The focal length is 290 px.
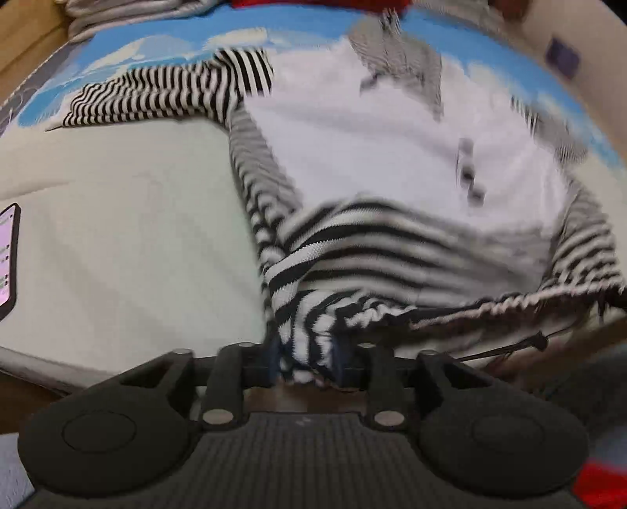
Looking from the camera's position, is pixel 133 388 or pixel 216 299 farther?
pixel 216 299

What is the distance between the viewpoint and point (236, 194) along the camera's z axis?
0.268 m

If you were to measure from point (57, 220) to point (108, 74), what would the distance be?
38.2cm

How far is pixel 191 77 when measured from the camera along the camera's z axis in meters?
0.353

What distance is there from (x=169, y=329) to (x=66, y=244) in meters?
0.164

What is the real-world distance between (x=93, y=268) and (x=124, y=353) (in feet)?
0.302

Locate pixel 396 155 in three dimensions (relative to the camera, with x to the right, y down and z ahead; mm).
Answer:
(106, -122, 315)

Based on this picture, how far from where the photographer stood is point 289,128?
321 millimetres

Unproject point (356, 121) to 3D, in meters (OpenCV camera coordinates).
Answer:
(0.063, -0.174, 0.336)

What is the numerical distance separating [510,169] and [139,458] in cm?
47.8

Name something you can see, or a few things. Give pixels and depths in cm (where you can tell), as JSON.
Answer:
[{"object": "bed", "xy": [118, 235], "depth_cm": 23.8}, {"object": "phone", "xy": [8, 255]}]

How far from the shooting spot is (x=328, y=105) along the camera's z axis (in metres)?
0.348

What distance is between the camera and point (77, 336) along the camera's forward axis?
0.188 m

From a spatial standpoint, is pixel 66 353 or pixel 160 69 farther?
pixel 160 69

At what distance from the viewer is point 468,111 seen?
0.390m

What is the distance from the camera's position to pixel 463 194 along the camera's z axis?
0.974 ft

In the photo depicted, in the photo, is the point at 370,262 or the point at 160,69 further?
the point at 160,69

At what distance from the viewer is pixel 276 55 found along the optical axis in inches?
16.54
